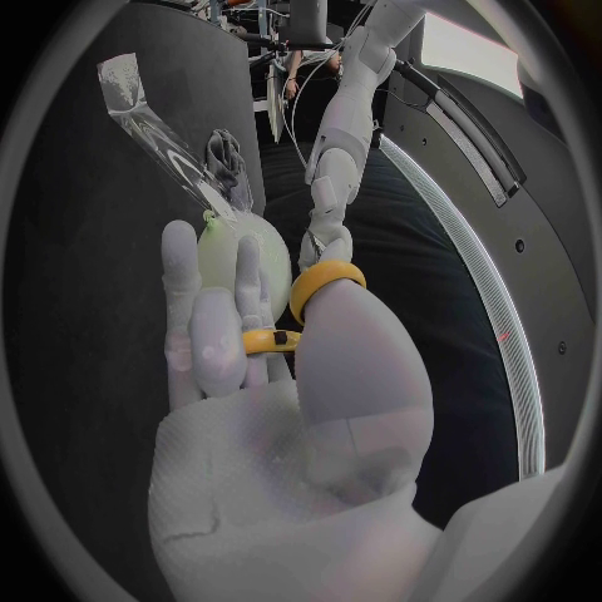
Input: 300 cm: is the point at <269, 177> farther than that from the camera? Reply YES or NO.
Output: NO
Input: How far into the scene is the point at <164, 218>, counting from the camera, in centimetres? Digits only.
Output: 18.3
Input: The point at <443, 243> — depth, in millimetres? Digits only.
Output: 1197
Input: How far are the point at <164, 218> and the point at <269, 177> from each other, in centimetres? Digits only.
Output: 175.0
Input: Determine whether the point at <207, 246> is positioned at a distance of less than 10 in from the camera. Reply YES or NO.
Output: YES
